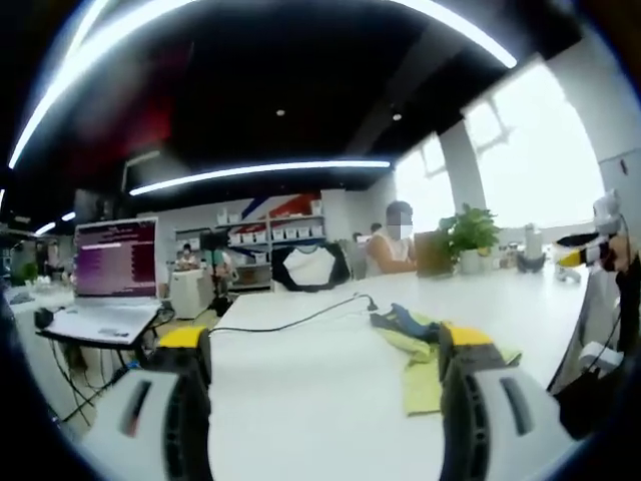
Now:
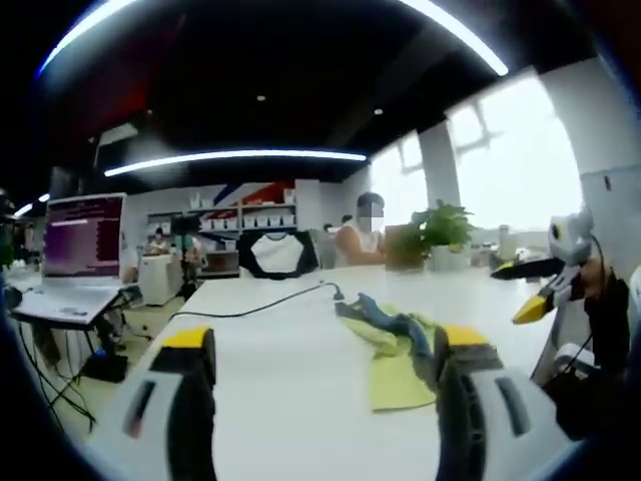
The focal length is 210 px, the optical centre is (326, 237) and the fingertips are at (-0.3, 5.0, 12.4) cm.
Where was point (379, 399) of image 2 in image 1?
[411, 403]
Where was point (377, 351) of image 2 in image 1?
[410, 359]
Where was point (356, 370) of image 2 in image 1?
[390, 378]
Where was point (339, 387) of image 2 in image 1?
[375, 394]
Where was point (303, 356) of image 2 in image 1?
[341, 367]
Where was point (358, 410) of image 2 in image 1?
[390, 415]
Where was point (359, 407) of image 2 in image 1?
[391, 412]
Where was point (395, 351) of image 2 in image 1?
[427, 358]
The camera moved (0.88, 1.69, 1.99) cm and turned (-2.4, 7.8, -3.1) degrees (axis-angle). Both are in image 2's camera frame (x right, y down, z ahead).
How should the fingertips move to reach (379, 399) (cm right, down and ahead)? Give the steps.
In image 1: (411, 403)
Lens distortion: too large to triangulate
Estimated depth ≈ 20.4 cm
Right of the camera ≈ 6.8 cm
Down from the camera ≈ 20.8 cm
Offset = (right, down, depth) - fingertips = (6.8, 20.8, 20.4) - (-0.3, 5.0, 12.4) = (7.1, 15.8, 8.0) cm
If I closed now, would that point be between the fingertips? no
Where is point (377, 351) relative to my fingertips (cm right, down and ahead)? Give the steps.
In image 1: (410, 359)
Lens distortion: too large to triangulate
Estimated depth ≈ 31.4 cm
Right of the camera ≈ 8.7 cm
Down from the camera ≈ 19.5 cm
Offset = (right, down, depth) - fingertips = (8.7, 19.5, 31.4) - (-0.3, 5.0, 12.4) = (9.0, 14.5, 19.0) cm
If I closed now, would that point be between the fingertips? no
